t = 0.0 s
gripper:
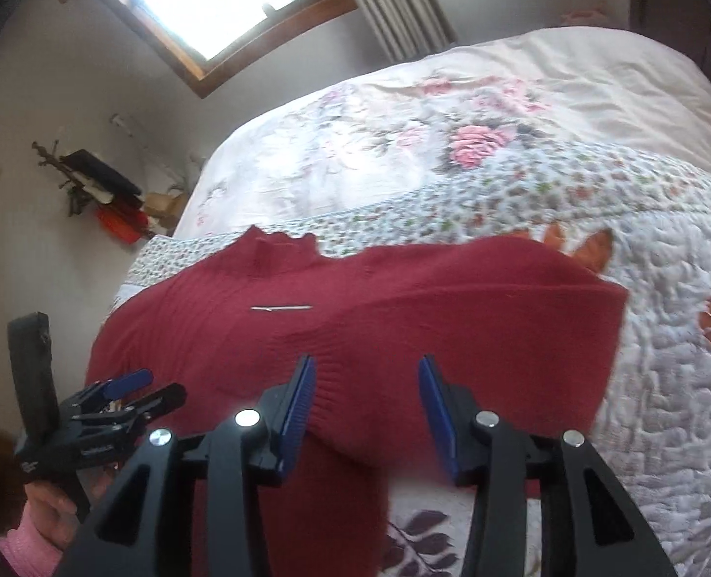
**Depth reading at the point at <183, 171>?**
239.8 centimetres

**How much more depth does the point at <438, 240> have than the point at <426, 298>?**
8.8 centimetres

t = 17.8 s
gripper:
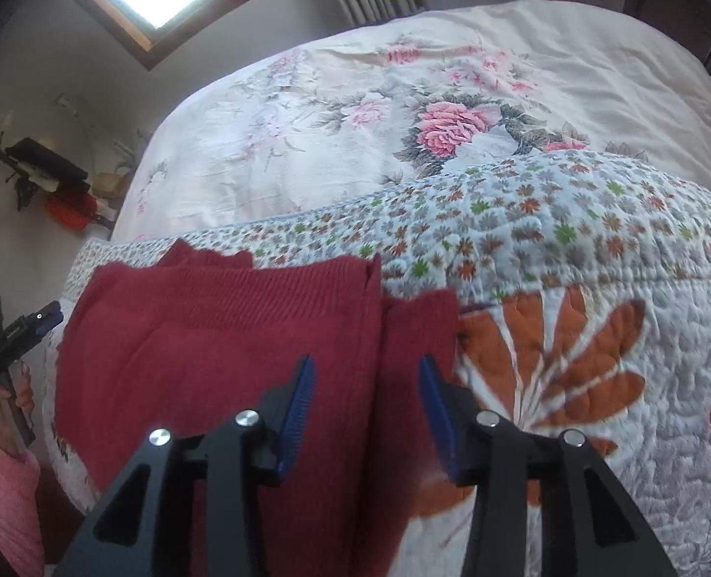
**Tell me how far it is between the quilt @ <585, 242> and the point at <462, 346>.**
10.0 centimetres

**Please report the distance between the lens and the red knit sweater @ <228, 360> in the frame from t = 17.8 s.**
19.9 centimetres

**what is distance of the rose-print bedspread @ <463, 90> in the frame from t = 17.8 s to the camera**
43.0 centimetres

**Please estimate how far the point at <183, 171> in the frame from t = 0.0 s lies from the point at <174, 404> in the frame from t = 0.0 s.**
296.1 centimetres

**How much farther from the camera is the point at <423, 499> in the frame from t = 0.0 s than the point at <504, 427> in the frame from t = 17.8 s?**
9.1 centimetres

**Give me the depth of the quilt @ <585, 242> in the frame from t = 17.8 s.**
14.0 centimetres

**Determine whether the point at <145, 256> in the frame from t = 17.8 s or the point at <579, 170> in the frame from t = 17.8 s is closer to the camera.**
the point at <579, 170> in the frame from t = 17.8 s

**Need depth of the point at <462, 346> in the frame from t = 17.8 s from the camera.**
15.9 centimetres

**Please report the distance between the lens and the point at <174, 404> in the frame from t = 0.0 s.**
17.5 centimetres

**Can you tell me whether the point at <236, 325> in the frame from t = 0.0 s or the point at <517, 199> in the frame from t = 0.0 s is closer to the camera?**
the point at <517, 199> in the frame from t = 0.0 s

